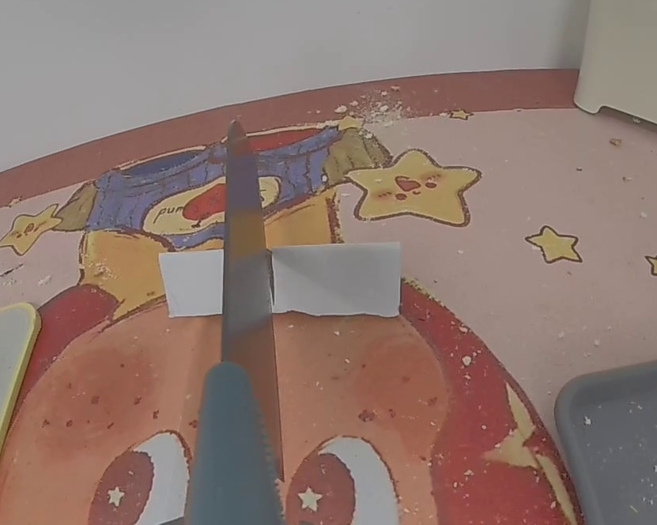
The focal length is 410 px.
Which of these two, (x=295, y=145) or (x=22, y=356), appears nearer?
(x=22, y=356)

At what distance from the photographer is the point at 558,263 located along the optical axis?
8.33 inches

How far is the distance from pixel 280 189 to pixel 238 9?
0.665 feet

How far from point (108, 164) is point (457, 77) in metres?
0.350

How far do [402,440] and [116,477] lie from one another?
0.121 metres

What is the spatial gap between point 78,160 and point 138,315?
26.7cm

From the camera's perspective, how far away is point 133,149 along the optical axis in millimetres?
370

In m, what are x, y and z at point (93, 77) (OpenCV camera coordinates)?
(-0.233, -0.200, 0.368)

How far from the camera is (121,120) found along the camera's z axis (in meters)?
0.403

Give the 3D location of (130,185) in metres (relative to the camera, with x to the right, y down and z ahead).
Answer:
(-0.164, -0.069, 0.320)

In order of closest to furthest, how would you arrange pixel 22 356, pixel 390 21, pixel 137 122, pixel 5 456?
pixel 5 456
pixel 22 356
pixel 390 21
pixel 137 122

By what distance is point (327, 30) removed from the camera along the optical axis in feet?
1.217

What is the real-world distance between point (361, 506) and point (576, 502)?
0.265ft

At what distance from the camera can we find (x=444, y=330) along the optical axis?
188 mm

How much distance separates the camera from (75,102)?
0.380 meters

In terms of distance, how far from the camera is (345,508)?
0.439ft

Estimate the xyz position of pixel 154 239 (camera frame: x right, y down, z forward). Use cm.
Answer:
(-11.5, -1.8, 26.0)

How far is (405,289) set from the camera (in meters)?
0.207

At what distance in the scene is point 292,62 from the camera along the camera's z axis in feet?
1.275

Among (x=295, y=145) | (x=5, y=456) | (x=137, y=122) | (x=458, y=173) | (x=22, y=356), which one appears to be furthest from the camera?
(x=137, y=122)

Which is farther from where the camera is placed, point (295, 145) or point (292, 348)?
point (295, 145)

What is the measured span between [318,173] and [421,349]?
0.156 meters

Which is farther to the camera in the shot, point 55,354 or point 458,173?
point 458,173
